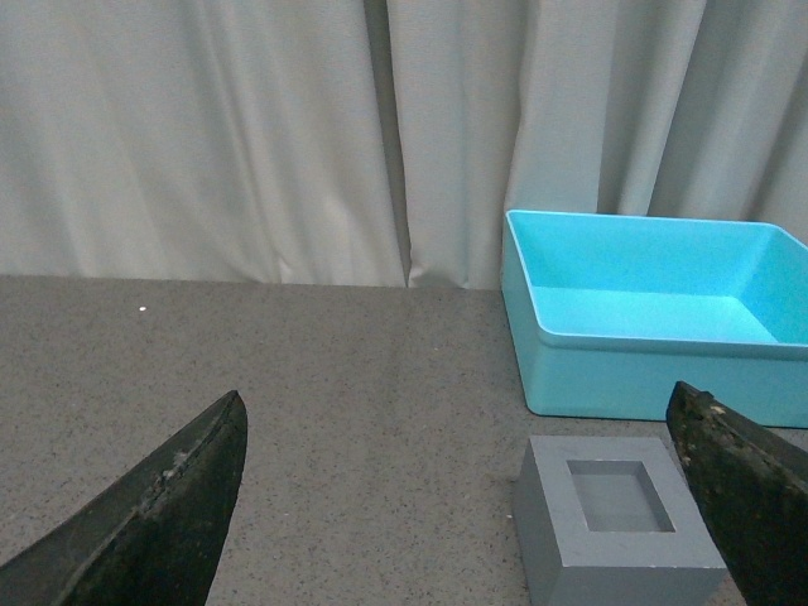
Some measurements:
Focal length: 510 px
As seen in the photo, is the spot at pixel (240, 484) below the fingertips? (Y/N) Y.
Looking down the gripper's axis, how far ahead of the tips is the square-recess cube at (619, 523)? Approx. 12.0 cm.
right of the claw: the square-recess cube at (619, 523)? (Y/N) Y.
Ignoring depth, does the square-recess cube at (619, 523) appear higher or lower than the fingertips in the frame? The square-recess cube at (619, 523) is lower in the frame.
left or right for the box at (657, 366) Going by the photo, right.
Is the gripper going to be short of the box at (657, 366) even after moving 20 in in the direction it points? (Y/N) N.
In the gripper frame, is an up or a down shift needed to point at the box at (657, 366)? Move the gripper down.
